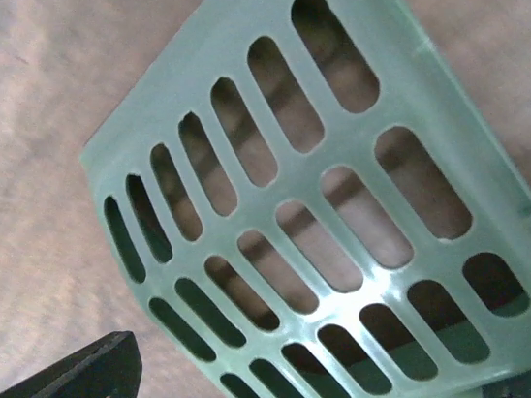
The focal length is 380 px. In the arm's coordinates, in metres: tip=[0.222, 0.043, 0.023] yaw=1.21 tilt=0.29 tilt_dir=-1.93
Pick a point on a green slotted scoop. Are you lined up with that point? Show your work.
Green slotted scoop: pixel (333, 310)
Spot straight below the gripper: (308, 354)
Gap right in the image ≈ 0.008 m
Gap up in the image ≈ 0.021 m
Image right, in the arm's axes = (cos(yaw), sin(yaw)) = (cos(1.21), sin(1.21)) = (0.353, 0.936)
Image up, in the arm's axes = (-sin(yaw), cos(yaw)) = (-0.936, 0.353)
Move = gap right × image right + gap up × image up = 0.008 × (0.353, 0.936) + 0.021 × (-0.936, 0.353) = (-0.017, 0.015) m
New position = tip + move = (0.222, 0.043) + (-0.017, 0.015) = (0.205, 0.058) m
Length of the move = √((-0.017)² + 0.015²) = 0.023 m
Lined up (within 0.02 m)? 0.023 ≥ 0.02, so no
